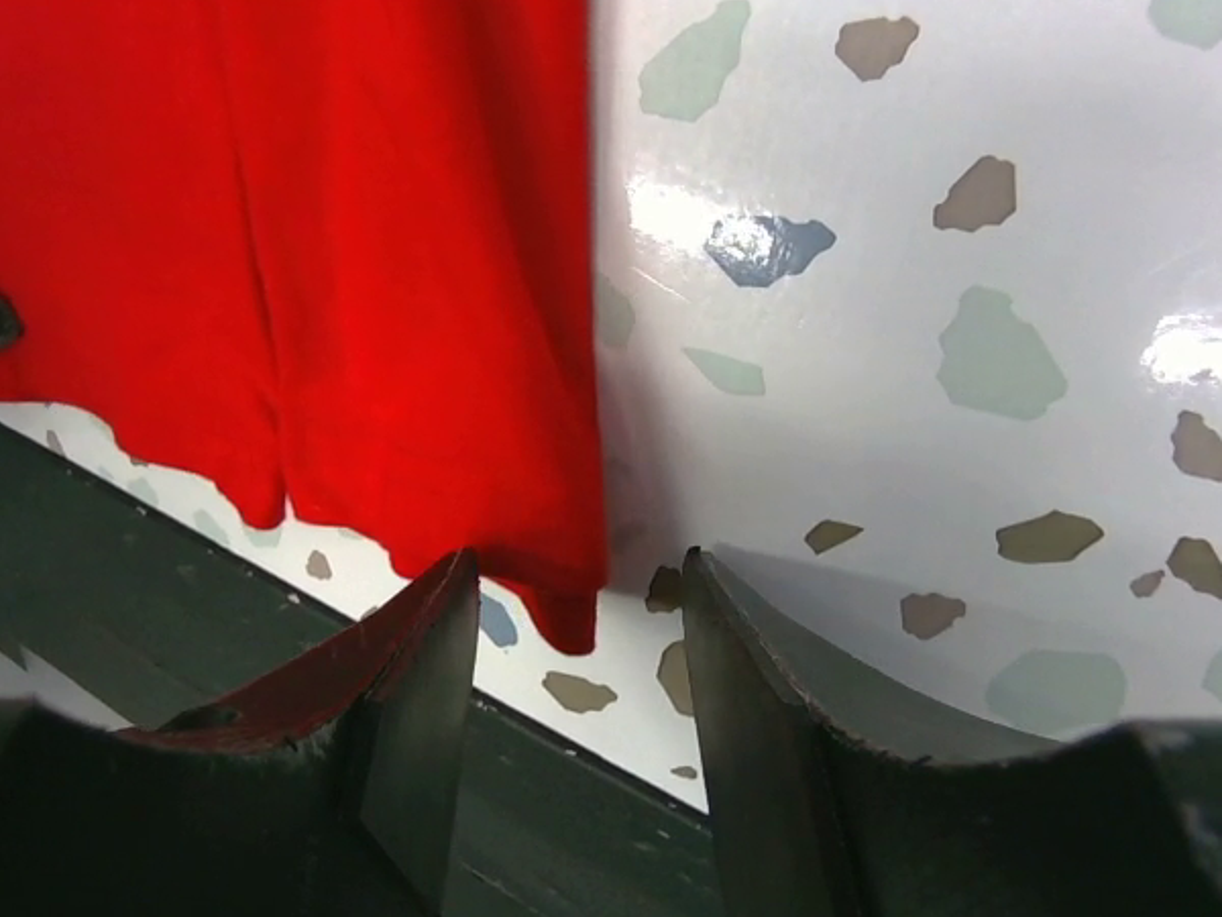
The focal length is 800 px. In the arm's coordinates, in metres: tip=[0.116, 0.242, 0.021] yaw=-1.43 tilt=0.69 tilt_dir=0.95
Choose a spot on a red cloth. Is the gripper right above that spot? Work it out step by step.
Red cloth: pixel (273, 212)
Spot straight below the gripper: (601, 552)
Offset right in the image: about -0.080 m
Offset up in the image: about 0.059 m
Image right, in the arm's axes = (cos(yaw), sin(yaw)) = (cos(-1.43), sin(-1.43)) = (0.140, -0.990)
Image up, in the arm's axes = (-sin(yaw), cos(yaw)) = (0.990, 0.140)
Move = offset right * image right + offset up * image up = -0.080 * (0.140, -0.990) + 0.059 * (0.990, 0.140) = (0.047, 0.087) m
Goal = tip + move = (0.116, 0.242) + (0.047, 0.087) = (0.163, 0.329) m
Distance to move = sqrt(0.047^2 + 0.087^2) = 0.099 m
Lined up (within 0.02 m)? 0.099 >= 0.02, so no
